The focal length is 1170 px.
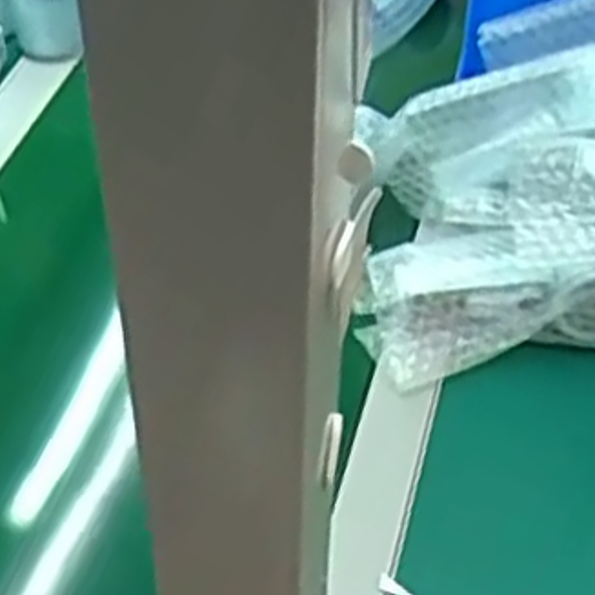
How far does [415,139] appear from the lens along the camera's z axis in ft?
2.613

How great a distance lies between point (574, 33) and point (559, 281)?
0.567ft

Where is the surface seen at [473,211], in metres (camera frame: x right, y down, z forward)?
(0.116, -0.056, 0.764)

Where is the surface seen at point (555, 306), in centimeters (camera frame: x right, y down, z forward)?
(15.9, 0.5, 71.3)

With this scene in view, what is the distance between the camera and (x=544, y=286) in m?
0.724

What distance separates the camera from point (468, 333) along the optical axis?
2.385 feet

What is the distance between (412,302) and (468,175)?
4.47 inches

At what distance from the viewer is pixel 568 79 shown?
28.94 inches

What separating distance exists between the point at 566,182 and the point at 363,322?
6.14 inches

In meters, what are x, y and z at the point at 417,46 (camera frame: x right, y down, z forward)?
(0.105, -0.217, 1.027)

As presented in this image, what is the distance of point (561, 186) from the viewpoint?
710 mm

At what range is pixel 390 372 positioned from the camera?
0.714 m

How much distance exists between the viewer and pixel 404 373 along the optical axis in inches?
28.02

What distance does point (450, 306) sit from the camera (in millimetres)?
728

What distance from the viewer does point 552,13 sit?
0.788 m

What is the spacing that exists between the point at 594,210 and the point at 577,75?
3.64 inches

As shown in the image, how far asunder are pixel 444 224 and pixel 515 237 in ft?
0.203

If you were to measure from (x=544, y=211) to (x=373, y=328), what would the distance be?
12.7cm
